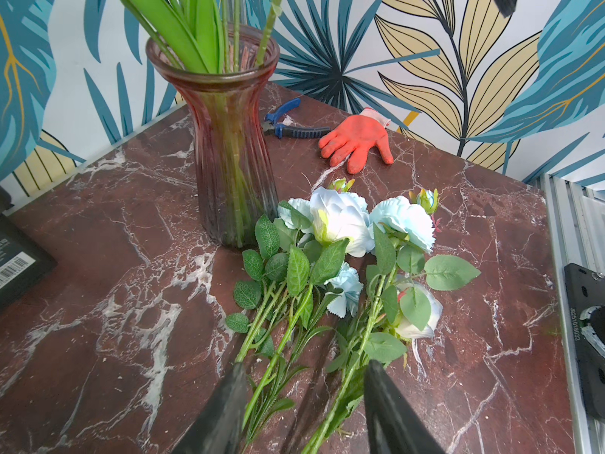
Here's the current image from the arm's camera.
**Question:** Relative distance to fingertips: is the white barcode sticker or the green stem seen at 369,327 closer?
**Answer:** The green stem.

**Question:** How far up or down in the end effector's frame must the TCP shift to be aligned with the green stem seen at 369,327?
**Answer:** Down by 4.6 in.

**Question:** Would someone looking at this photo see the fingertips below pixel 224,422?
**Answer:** No.

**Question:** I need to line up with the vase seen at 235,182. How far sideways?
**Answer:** Left by 2.8 in.

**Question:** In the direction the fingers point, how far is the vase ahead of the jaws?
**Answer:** 7.7 in.

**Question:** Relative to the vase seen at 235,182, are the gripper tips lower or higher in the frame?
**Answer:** Lower.

